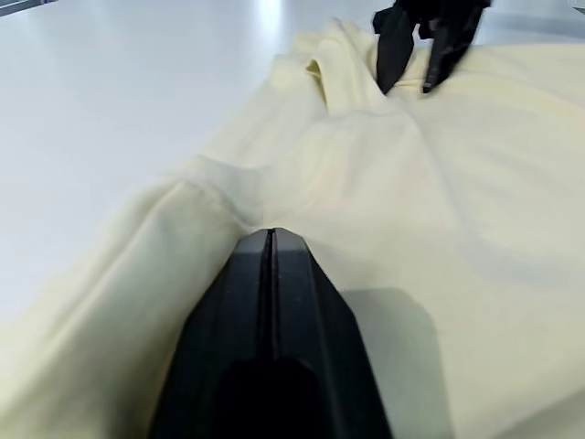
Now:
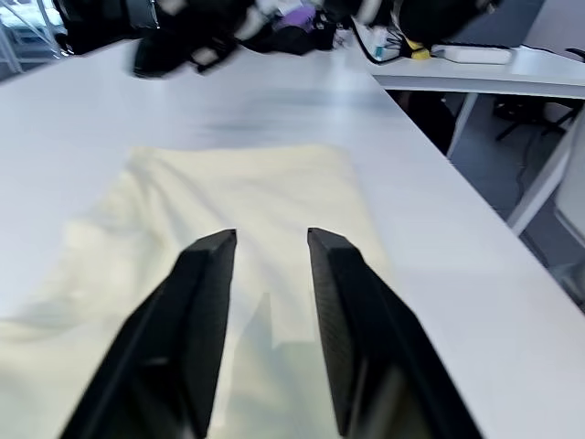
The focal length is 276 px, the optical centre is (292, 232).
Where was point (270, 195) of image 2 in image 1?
[453, 96]
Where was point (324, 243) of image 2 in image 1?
on the gripper
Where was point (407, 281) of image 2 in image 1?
out of view
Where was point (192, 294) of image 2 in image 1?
on the gripper
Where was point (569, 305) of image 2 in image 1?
out of view
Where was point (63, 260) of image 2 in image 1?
[188, 132]
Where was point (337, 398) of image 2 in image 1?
on the gripper
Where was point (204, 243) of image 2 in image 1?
on the gripper
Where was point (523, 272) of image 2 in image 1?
out of view
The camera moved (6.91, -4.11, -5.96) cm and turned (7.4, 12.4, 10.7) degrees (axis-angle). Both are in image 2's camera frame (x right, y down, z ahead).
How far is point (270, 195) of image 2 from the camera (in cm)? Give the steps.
Same point in image 1: (453, 96)
Lens distortion: small
Without the rotation = (453, 96) rotated by (-7.4, -12.4, -10.7) degrees = (355, 129)
Disparity in x = 355 − 270 = 85 px
Pixels from centre = 355 − 292 = 63 px
Depth = (focal length × move right − pixels from centre × move ahead) ÷ disparity = (276 × 6.91 − 63 × (-5.96)) ÷ 85 = (1907.16 − (-375.48)) ÷ 85 = 2282.64 ÷ 85 = 26.9 cm
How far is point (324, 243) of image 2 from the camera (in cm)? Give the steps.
Same point in image 1: it moves with the camera, so can't triangulate
Depth ≈ 7.9 cm
